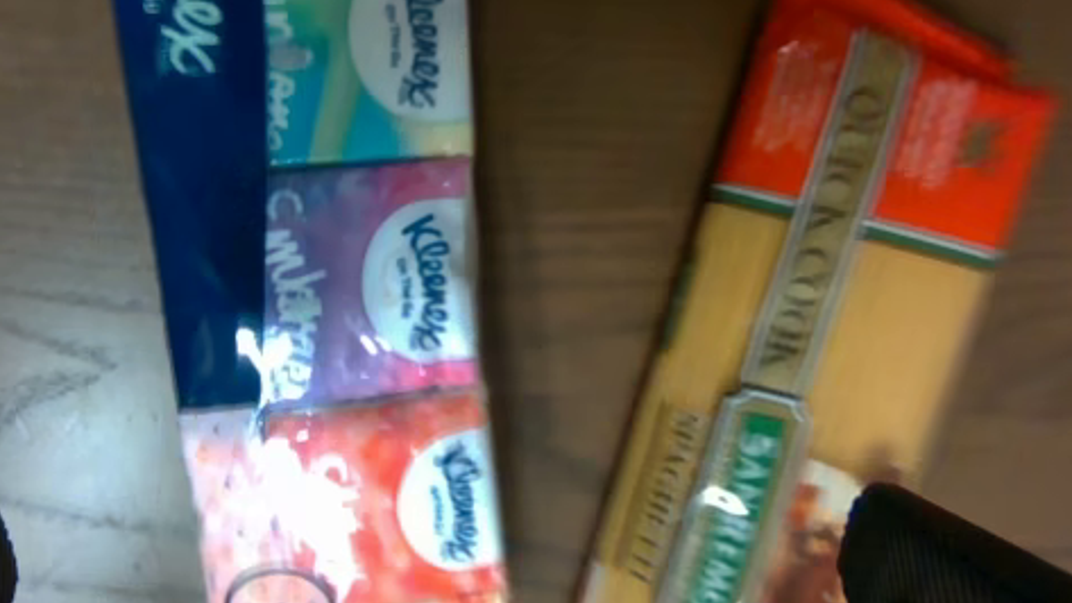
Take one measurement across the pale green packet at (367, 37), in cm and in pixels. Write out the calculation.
True size ≈ 4.2 cm
Endpoints: (267, 42), (469, 32)
Apparent size = √((469 - 267)² + (42 - 32)²) = 202 px
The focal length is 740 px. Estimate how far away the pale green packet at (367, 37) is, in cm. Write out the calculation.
Depth = focal length · true size / apparent size = 740 · 4.2 / 202 = 15.4 cm
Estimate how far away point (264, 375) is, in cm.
16.0
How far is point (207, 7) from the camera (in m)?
0.148
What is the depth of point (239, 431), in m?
0.163
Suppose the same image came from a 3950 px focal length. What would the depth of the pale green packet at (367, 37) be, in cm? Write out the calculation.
Depth = focal length · true size / apparent size = 3950 · 4.2 / 202 = 82.1 cm
